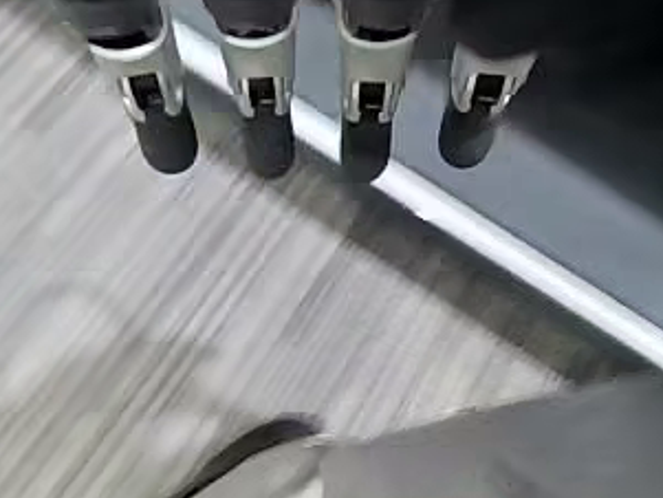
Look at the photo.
Check whether the distance from the camera to the point at (421,386) exceeds 30 centimetres. Return a boolean. true
Check whether the distance from the camera to the point at (131,201) exceeds 100 centimetres. Return a boolean. false
Check whether the distance from the camera to the point at (58,265) exceeds 100 centimetres. Return a boolean. false
Check whether the distance from the camera to the point at (254,47) exceeds 8.2 centimetres. Return a boolean. true
